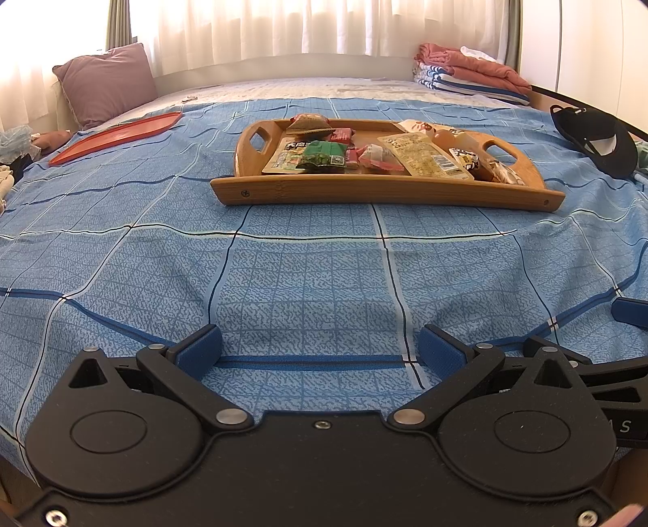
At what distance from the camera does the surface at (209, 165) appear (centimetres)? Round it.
Depth: 34 cm.
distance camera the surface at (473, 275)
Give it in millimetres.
Close to 186 mm.
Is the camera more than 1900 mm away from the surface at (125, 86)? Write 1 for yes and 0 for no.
0
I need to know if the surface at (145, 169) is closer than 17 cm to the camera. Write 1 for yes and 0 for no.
0
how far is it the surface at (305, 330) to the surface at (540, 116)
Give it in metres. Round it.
Approximately 1.11 m.
